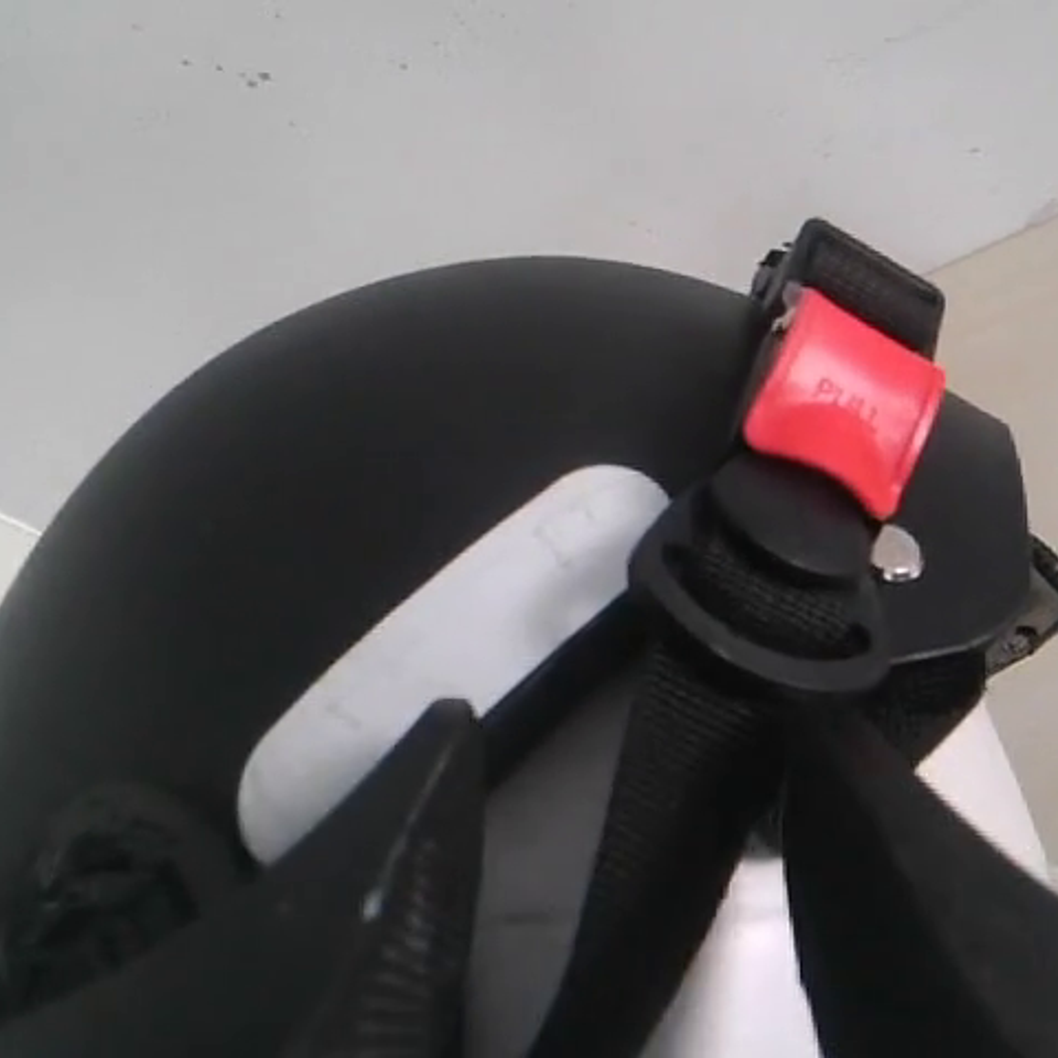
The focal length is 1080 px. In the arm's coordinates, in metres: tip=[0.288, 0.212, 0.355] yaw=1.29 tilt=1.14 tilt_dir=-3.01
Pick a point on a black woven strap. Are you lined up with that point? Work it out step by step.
Black woven strap: pixel (668, 860)
Spot straight below the gripper: (637, 771)
Error right in the picture ≈ 0.004 m
Error up in the picture ≈ -0.010 m
Picture right, in the arm's axes = (cos(yaw), sin(yaw)) = (cos(1.29), sin(1.29)) = (0.277, 0.961)
Picture up, in the arm's axes = (-sin(yaw), cos(yaw)) = (-0.961, 0.277)
Move = error right · picture right + error up · picture up = 0.004 · (0.277, 0.961) + (-0.010) · (-0.961, 0.277) = (0.011, 0.001) m
Target = tip + move = (0.288, 0.212) + (0.011, 0.001) = (0.299, 0.213) m
Distance to move = √(0.011² + 0.001²) = 0.011 m
Lined up (within 0.02 m)? 0.011 < 0.02, so yes
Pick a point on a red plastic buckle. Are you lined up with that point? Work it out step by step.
Red plastic buckle: pixel (838, 411)
Spot straight below the gripper: (637, 771)
Error right in the picture ≈ 0.025 m
Error up in the picture ≈ 0.045 m
Picture right, in the arm's axes = (cos(yaw), sin(yaw)) = (cos(1.29), sin(1.29)) = (0.277, 0.961)
Picture up, in the arm's axes = (-sin(yaw), cos(yaw)) = (-0.961, 0.277)
Move = error right · picture right + error up · picture up = 0.025 · (0.277, 0.961) + 0.045 · (-0.961, 0.277) = (-0.036, 0.036) m
Target = tip + move = (0.288, 0.212) + (-0.036, 0.036) = (0.252, 0.248) m
Distance to move = √((-0.036)² + 0.036²) = 0.051 m
Lined up (within 0.02 m)? 0.051 ≥ 0.02, so no
